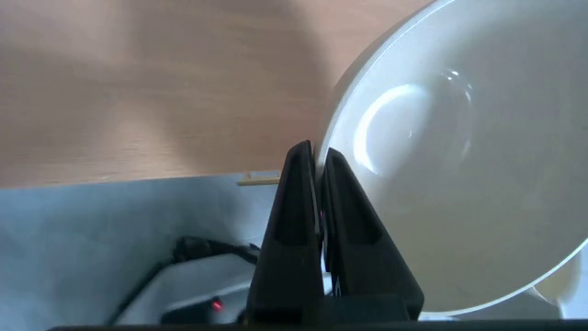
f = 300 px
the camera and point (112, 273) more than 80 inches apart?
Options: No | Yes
No

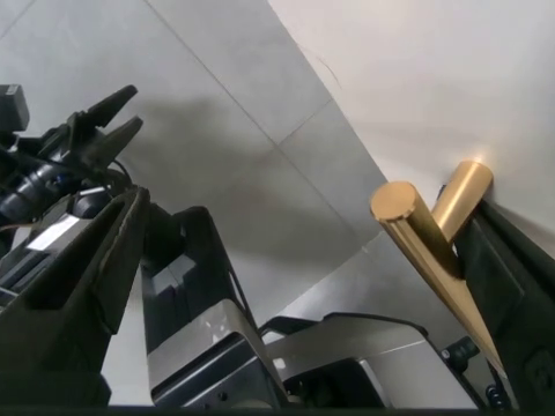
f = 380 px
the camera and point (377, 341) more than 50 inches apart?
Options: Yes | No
No

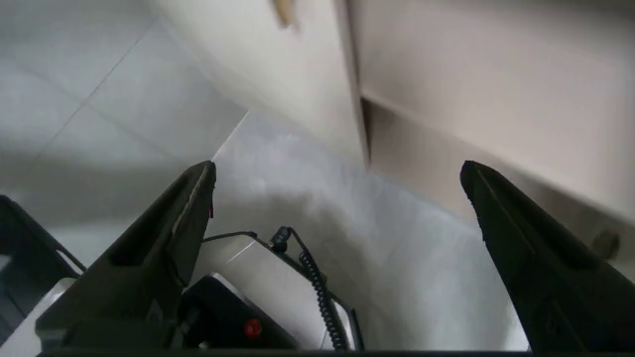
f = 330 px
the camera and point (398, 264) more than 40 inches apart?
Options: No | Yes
No

